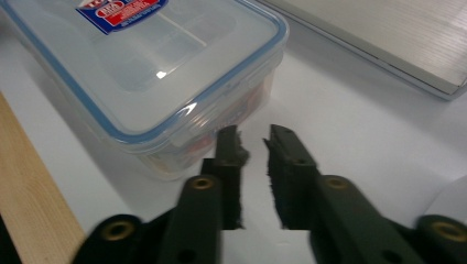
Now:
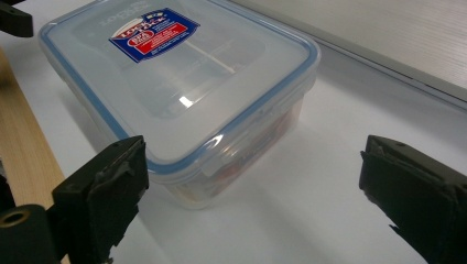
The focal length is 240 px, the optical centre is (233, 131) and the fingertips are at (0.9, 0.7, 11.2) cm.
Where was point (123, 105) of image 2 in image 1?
[93, 77]
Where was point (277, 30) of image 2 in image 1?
[248, 5]
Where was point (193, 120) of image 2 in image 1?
[162, 92]
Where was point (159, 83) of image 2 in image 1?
[130, 55]
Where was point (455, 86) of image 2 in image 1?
[414, 66]
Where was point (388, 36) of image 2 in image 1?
[360, 16]
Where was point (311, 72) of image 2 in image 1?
[279, 48]
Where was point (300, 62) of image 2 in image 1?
[269, 37]
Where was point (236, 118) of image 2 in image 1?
[204, 91]
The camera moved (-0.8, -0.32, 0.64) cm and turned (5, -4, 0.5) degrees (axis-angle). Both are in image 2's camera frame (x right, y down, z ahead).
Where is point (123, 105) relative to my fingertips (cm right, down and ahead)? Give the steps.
Same point in image 1: (93, 77)
Lens distortion: small
Corrected for the turn = (93, 77) rotated by (-5, 4, -0.5) degrees = (116, 101)
Parallax in x = 116 − 123 = -7 px, too small to triangulate
Depth ≈ 13.8 cm
Right of the camera = (x − centre x) × depth ÷ focal length = (123 − 233) × 13.8 ÷ 240 = -6.3 cm
Down from the camera = (y − centre y) × depth ÷ focal length = (105 − 131) × 13.8 ÷ 240 = -1.5 cm
From the fingertips = (right, down, depth) − fingertips = (-6.3, -1.5, 13.8) − (0.9, 0.7, 11.2) = (-7.2, -2.2, 2.6) cm
Between the fingers? no
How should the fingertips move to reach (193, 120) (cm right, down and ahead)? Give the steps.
Same point in image 1: (162, 92)
Lens distortion: small
Corrected for the turn = (162, 92) rotated by (-5, 4, -0.5) degrees = (180, 114)
Parallax in x = 180 − 193 = -13 px
Pixels from centre = 180 − 233 = -53 px
Depth = (focal length × move right − pixels from centre × move ahead) ÷ parallax = (240 × (-0.8) − (-53) × 0.64) ÷ (-13) = (-192 − (-33.92)) ÷ (-13) = -158.08 ÷ (-13) = 12.2 cm
Right of the camera = (x − centre x) × depth ÷ focal length = (193 − 233) × 12.2 ÷ 240 = -2.0 cm
Down from the camera = (y − centre y) × depth ÷ focal length = (120 − 131) × 12.2 ÷ 240 = -0.6 cm
From the fingertips = (right, down, depth) − fingertips = (-2.0, -0.6, 12.2) − (0.9, 0.7, 11.2) = (-2.9, -1.3, 1.0) cm
Between the fingers? maybe
